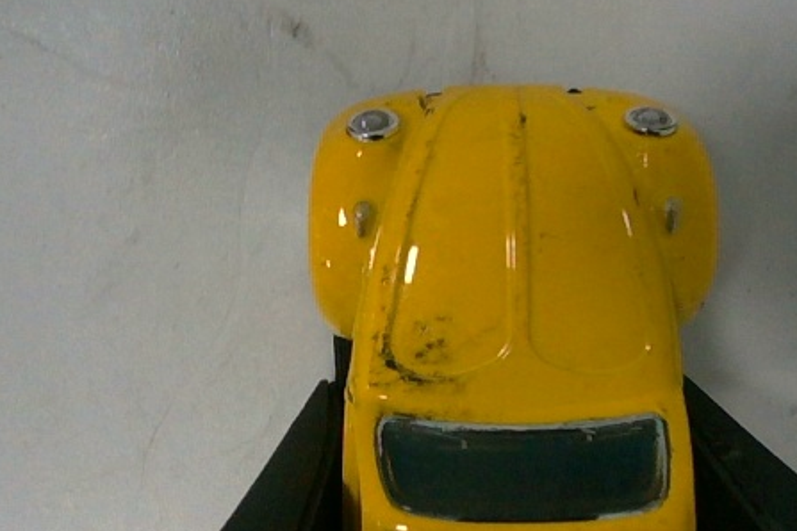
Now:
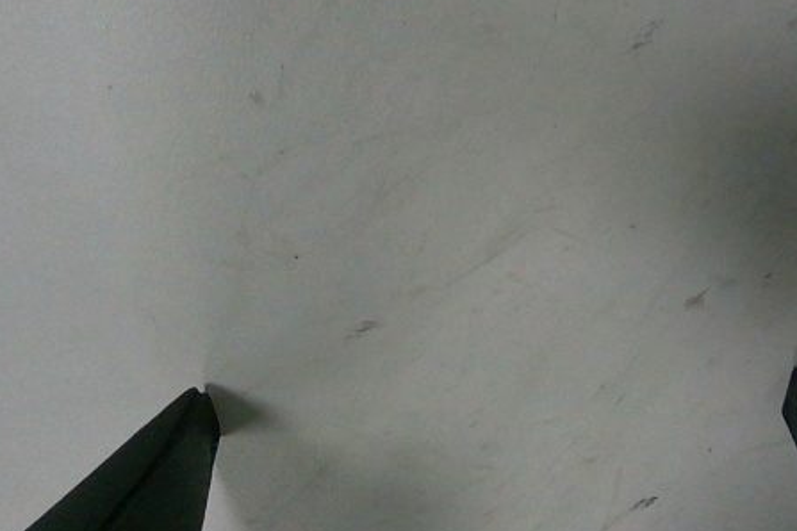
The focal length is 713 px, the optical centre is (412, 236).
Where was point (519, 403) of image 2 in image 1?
out of view
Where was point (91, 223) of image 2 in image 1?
out of view
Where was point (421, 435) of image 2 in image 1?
out of view
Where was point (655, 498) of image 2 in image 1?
out of view
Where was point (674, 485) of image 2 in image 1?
out of view
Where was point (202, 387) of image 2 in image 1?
on the gripper
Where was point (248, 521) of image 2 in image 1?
out of view
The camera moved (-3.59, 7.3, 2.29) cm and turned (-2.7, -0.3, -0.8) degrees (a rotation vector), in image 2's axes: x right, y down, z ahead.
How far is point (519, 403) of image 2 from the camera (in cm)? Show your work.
In image 1: out of view, so can't triangulate
Depth ≈ 10.4 cm
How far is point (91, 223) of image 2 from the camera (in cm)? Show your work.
In image 1: out of view, so can't triangulate
Depth ≈ 9.7 cm
